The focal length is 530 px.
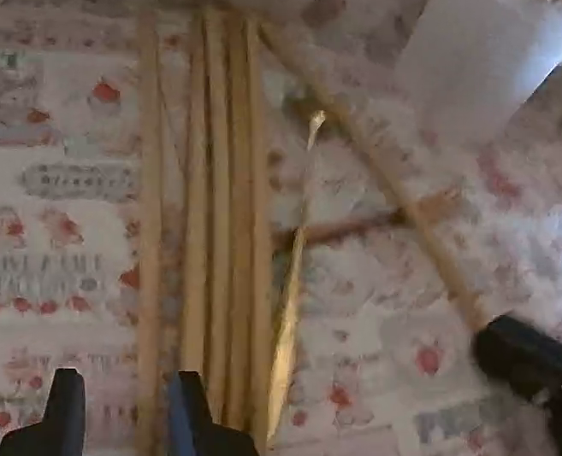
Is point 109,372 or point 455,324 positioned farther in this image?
point 455,324

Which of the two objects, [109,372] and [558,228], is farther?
[558,228]

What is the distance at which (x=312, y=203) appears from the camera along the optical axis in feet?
0.691

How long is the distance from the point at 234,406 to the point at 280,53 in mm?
197

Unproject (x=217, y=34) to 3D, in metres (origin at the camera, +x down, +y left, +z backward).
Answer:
(-0.098, 0.028, -0.255)

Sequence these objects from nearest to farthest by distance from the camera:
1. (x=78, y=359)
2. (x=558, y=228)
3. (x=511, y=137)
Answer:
(x=78, y=359) → (x=558, y=228) → (x=511, y=137)

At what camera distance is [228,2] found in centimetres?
27.2

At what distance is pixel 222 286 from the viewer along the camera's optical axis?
0.531 ft

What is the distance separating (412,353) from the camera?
187 mm

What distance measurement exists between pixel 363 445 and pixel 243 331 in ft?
0.177

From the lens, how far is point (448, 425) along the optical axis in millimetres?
176

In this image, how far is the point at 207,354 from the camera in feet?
0.488

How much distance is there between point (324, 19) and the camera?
31.0cm

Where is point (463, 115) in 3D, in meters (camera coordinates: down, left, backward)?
(-0.065, -0.111, -0.295)

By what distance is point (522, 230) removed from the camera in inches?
11.03

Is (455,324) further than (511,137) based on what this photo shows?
No

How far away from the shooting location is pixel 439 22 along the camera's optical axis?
28.1 centimetres

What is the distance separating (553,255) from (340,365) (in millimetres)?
186

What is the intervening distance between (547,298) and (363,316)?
5.23 inches

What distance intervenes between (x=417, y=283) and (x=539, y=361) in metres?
0.061

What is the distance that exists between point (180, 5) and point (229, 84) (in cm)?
6.7

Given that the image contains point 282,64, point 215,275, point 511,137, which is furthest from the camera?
point 511,137

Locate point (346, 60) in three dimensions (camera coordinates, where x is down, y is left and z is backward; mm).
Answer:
(-99, -43, -304)
